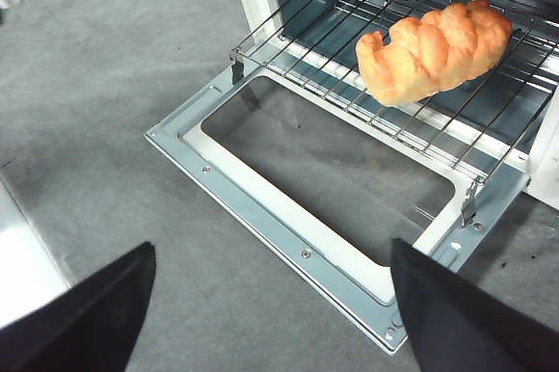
Input: How far into the scene is the bread @ (434, 50), counting from the camera? Give it in inches.
Output: 12.0
Input: Which way, up or down in its own camera frame, should the end effector shift to point directly at the bread @ (434, 50)?
Output: up
Input: Estimate how far the bread @ (434, 50) sits to the left or right of the gripper tips. Give it in inches. Use signs: + is left.
Output: -4.5
